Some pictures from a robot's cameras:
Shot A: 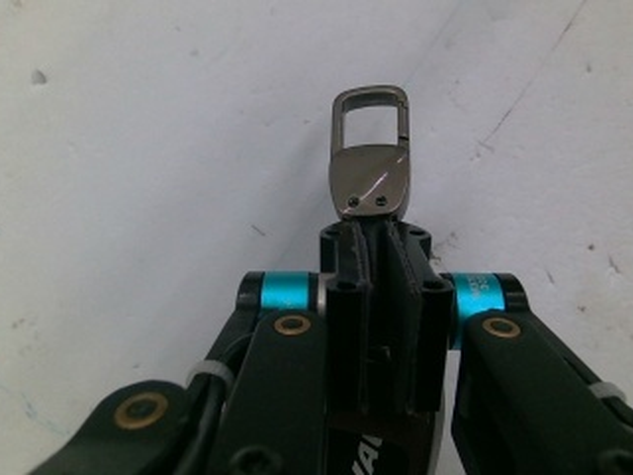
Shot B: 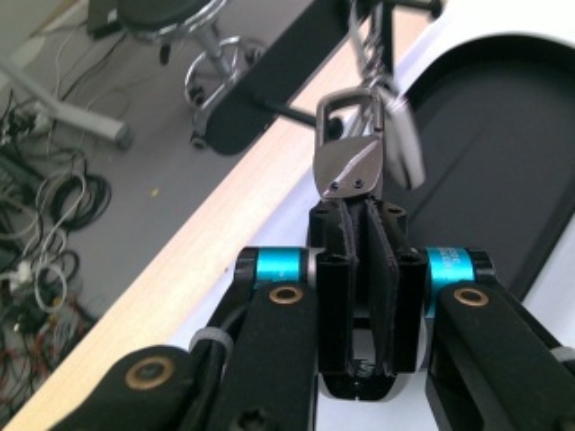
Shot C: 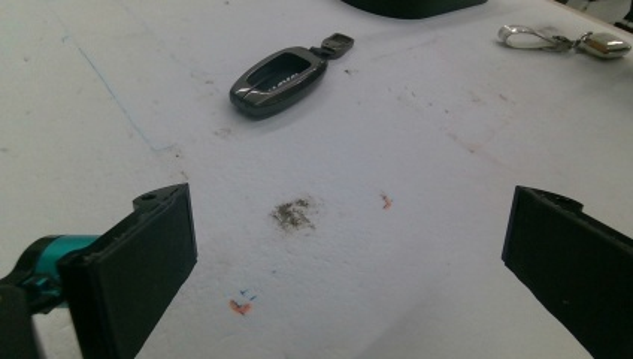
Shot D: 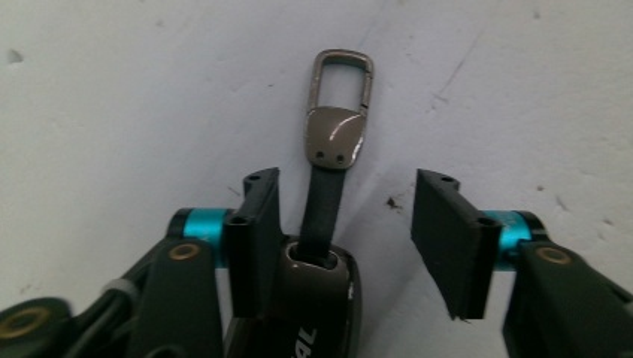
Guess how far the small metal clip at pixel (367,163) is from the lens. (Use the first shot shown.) 11.9 cm.
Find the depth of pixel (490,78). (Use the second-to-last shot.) 31.6 cm.
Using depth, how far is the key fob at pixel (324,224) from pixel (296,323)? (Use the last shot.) 3.1 cm.
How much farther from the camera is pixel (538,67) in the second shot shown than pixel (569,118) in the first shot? 17.9 cm.
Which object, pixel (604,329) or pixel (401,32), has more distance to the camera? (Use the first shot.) Pixel (401,32).
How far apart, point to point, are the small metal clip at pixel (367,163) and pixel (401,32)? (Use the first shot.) 6.4 cm.
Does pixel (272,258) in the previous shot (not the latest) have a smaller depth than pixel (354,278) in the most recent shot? No.
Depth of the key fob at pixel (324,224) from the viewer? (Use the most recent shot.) 10.5 cm.
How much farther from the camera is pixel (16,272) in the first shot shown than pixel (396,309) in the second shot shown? 7.1 cm.
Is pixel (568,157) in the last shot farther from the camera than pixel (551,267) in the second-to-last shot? Yes.
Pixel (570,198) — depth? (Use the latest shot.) 11.3 cm.
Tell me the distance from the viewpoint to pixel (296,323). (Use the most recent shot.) 9.8 cm.
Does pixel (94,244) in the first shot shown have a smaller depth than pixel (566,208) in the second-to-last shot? No.
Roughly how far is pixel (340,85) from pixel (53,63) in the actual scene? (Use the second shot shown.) 183.4 cm.
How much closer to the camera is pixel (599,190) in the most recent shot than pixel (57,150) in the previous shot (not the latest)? 6.3 cm.
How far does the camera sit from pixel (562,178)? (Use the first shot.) 13.9 cm.
